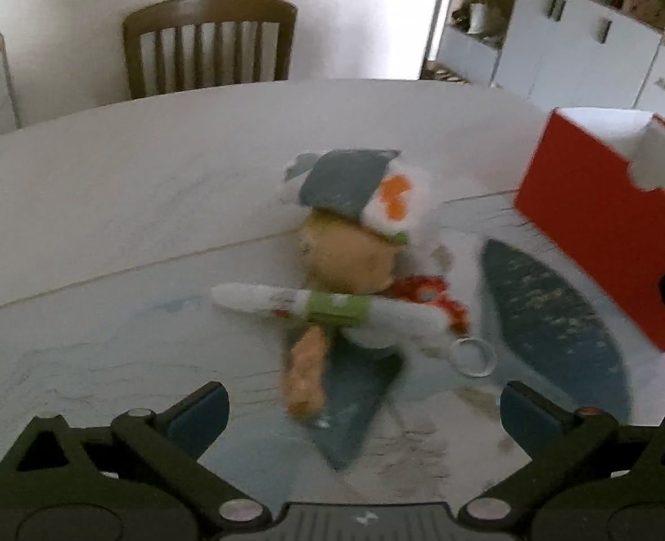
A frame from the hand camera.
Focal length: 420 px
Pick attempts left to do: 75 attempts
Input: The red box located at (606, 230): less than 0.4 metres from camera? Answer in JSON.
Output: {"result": true}
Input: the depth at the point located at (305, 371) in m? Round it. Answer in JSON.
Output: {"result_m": 0.22}
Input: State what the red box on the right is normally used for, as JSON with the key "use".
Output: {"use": "holding items"}
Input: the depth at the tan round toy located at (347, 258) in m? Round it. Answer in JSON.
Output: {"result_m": 0.25}
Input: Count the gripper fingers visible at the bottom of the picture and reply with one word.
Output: Two
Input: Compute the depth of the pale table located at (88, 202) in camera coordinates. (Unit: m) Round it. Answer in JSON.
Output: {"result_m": 0.32}
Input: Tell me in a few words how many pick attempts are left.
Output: 75 attempts left
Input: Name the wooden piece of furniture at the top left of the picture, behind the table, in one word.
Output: Chair
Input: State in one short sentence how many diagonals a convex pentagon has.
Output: A convex pentagon has five diagonals.
